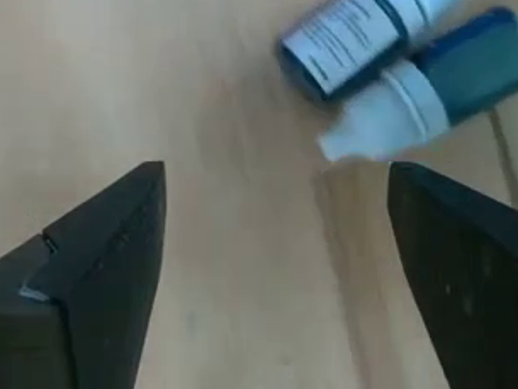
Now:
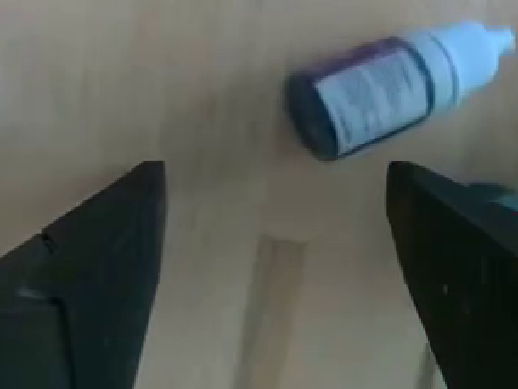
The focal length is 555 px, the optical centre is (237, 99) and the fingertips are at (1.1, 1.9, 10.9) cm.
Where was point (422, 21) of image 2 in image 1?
out of view
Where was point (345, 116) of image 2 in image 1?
[320, 64]
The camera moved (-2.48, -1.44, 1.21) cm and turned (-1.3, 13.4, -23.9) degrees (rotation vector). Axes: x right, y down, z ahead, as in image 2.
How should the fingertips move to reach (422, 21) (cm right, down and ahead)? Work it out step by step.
Same point in image 1: out of view, so can't triangulate
Estimated depth ~ 12.2 cm
Right of the camera = (x - centre x) * depth / focal length = (422 - 237) * 12.2 / 555 = 4.1 cm
Down from the camera = (y - centre y) * depth / focal length = (21 - 99) * 12.2 / 555 = -1.7 cm
From the fingertips = (right, down, depth) - fingertips = (4.1, -1.7, 12.2) - (1.1, 1.9, 10.9) = (3.0, -3.6, 1.3) cm
Between the fingers? no
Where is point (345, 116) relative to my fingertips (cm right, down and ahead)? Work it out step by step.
Same point in image 1: (320, 64)
Lens distortion: small
Corrected for the turn = (320, 64) rotated by (1.3, -13.4, 23.9) degrees = (203, 62)
Shift in x = 203 - 345 = -142 px
Pixels from centre = 203 - 237 = -34 px
Depth = (focal length * move right - pixels from centre * move ahead) / shift = (555 * (-2.48) - (-34) * 1.21) / (-142) = (-1376.4 - (-41.14)) / (-142) = -1335.26 / (-142) = 9.4 cm
Right of the camera = (x - centre x) * depth / focal length = (345 - 237) * 9.4 / 555 = 1.8 cm
Down from the camera = (y - centre y) * depth / focal length = (116 - 99) * 9.4 / 555 = 0.3 cm
From the fingertips = (right, down, depth) - fingertips = (1.8, 0.3, 9.4) - (1.1, 1.9, 10.9) = (0.7, -1.6, -1.5) cm
Between the fingers? no
